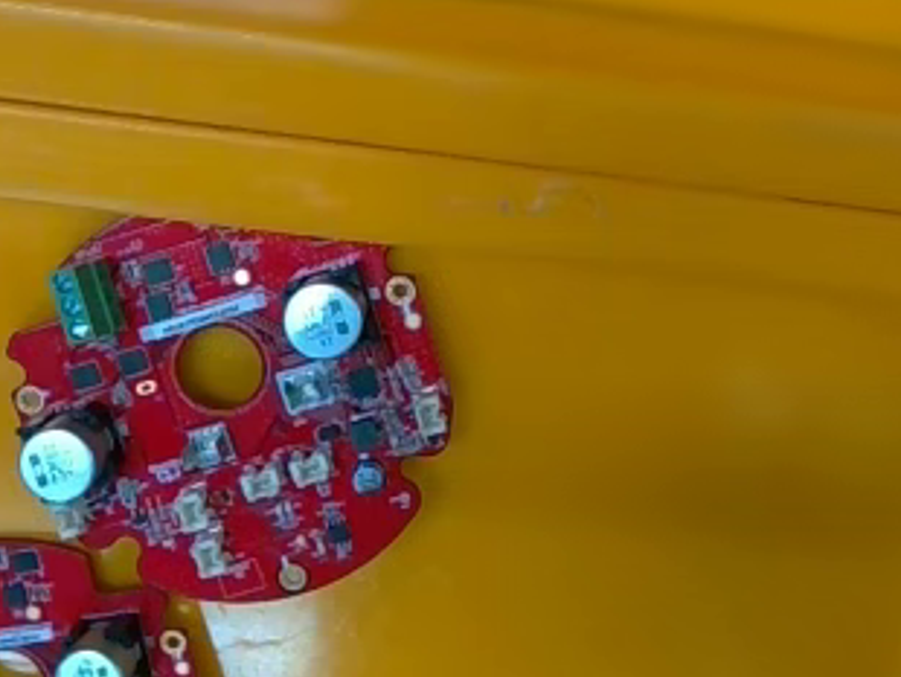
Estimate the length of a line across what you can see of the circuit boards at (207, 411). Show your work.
Real size ≈ 9.4 cm
Opposite edges: (19, 389), (446, 440)
Size in the image = sqrt((446 - 19)^2 + (440 - 389)^2) = 430 px
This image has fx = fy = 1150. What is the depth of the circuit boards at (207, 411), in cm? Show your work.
Distance = focal length * real size / size in the image = 1150 * 9.4 / 430 = 25.1 cm
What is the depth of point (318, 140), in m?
0.17
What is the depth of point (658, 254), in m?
0.18
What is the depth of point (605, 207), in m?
0.18
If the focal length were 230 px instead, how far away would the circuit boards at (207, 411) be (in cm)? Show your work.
Distance = focal length * real size / size in the image = 230 * 9.4 / 430 = 5.0 cm
